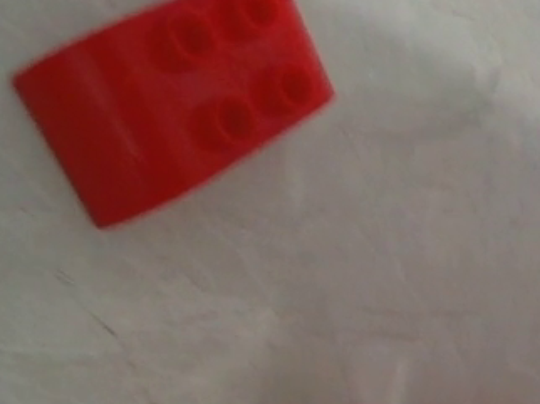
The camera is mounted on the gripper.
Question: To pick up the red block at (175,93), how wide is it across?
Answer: 3.1 cm.

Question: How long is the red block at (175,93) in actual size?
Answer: 5.6 cm.

